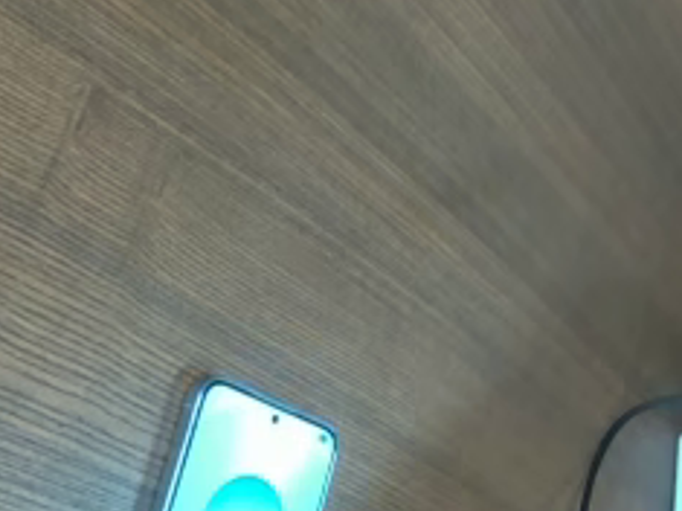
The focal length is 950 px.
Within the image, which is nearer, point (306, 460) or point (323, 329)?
point (306, 460)

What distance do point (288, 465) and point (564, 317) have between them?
0.212 meters

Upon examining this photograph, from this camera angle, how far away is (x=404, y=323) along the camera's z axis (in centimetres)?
39.4

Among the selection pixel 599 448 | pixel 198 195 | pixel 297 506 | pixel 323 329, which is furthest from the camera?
pixel 599 448

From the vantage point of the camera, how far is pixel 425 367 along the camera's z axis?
0.405 m

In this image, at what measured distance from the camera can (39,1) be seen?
26.2 cm

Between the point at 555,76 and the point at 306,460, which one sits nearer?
the point at 306,460

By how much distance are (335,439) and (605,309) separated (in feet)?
0.750

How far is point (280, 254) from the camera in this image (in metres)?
0.338

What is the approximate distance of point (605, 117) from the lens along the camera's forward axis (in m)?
0.528

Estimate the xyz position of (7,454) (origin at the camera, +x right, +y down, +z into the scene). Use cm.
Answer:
(-9.3, 5.6, 25.1)

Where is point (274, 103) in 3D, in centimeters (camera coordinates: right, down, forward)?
(-2.5, -5.4, 33.7)

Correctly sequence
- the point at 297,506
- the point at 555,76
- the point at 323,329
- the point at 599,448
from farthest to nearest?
the point at 599,448 → the point at 555,76 → the point at 323,329 → the point at 297,506

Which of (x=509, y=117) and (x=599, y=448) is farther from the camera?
(x=599, y=448)

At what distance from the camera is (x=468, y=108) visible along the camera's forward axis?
0.430m

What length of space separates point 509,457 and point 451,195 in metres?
0.128

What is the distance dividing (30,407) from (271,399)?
9.1cm

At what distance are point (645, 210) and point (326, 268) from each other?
0.269 m

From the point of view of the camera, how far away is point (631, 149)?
54.9 centimetres

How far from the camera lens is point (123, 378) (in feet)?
0.929

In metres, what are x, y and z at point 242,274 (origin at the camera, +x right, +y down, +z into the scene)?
(-0.034, 0.007, 0.324)

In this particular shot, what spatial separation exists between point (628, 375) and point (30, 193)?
386 mm

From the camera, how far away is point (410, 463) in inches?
15.64
